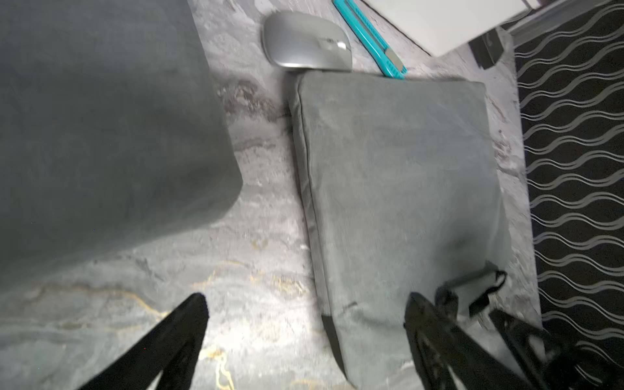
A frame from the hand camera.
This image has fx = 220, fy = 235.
Input: distance from fingertips to the silver mouse?
[a] 47 centimetres
[b] 26 centimetres
Output: b
Input: Gripper needs to face the teal cutter. What's the shift across and up/down?
[a] 11 centimetres right / 10 centimetres up
[b] 11 centimetres left / 10 centimetres down
[c] 11 centimetres left / 10 centimetres up
[d] 11 centimetres right / 10 centimetres down
Output: a
Input: how far forward must the claw go to be level with the grey fabric at (406,220)
[a] 14 centimetres
[b] 10 centimetres
Output: a
Input: Please say if the grey fabric at (406,220) is on the left or right of the tool.
[a] left
[b] right
Output: b
Input: How far to go forward till I'm level with the teal cutter?
[a] 190 centimetres
[b] 28 centimetres
[c] 52 centimetres
[d] 100 centimetres
Output: b
